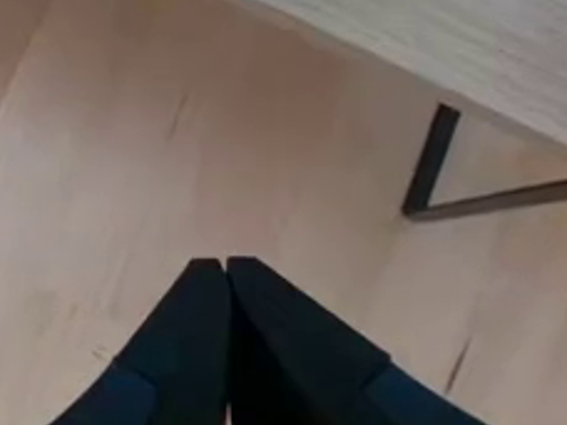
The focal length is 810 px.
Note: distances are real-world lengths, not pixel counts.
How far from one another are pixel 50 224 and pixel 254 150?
0.099 meters

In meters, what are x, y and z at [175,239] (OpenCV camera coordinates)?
(-0.049, 0.012, 0.358)

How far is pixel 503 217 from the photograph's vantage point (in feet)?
1.334

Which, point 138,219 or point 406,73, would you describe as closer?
point 406,73

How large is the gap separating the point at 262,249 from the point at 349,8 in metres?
0.159

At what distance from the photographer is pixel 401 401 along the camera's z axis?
0.234ft

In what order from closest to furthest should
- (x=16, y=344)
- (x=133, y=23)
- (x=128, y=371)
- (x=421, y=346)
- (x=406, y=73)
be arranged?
(x=128, y=371) → (x=406, y=73) → (x=16, y=344) → (x=133, y=23) → (x=421, y=346)

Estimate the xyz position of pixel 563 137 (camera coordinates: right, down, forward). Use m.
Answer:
(0.079, -0.022, 0.249)

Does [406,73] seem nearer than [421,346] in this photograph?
Yes

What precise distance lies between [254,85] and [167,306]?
0.295 metres

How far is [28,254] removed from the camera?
0.339 m

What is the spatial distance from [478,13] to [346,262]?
16.2 centimetres

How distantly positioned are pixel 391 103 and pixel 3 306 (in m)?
0.203

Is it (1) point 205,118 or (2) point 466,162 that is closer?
(1) point 205,118

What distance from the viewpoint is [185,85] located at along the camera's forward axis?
1.198 ft

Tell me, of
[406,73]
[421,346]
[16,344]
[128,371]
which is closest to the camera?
[128,371]

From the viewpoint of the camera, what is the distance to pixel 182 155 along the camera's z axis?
36.2 centimetres

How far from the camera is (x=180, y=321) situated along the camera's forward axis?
84mm

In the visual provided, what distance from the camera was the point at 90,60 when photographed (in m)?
0.353

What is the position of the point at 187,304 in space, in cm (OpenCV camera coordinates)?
(-1.1, 1.0, 8.9)

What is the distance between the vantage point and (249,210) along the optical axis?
0.370 metres

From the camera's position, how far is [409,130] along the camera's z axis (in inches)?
15.60
